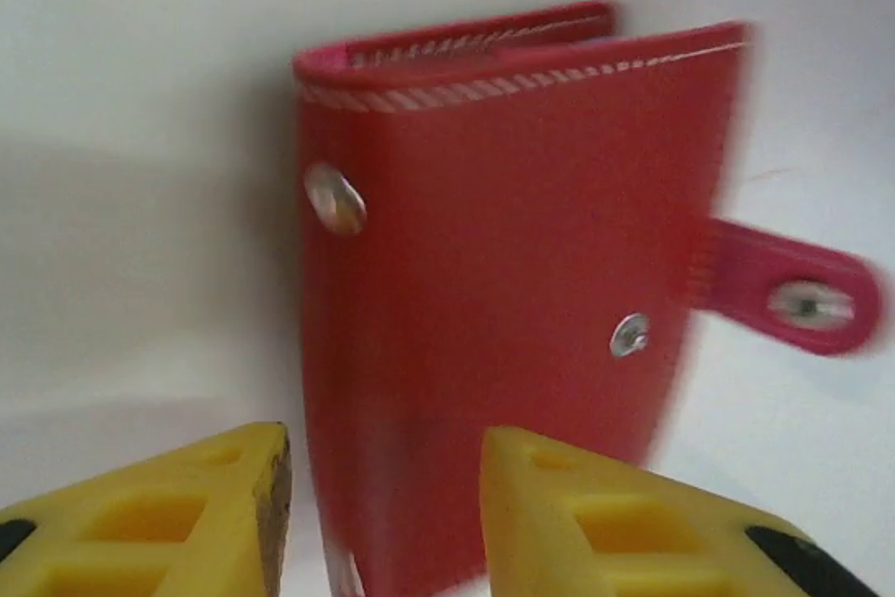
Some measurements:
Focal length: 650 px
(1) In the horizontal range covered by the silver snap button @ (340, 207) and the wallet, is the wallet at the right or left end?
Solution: Right
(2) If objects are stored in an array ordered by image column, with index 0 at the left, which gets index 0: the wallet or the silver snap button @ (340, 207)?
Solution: The silver snap button
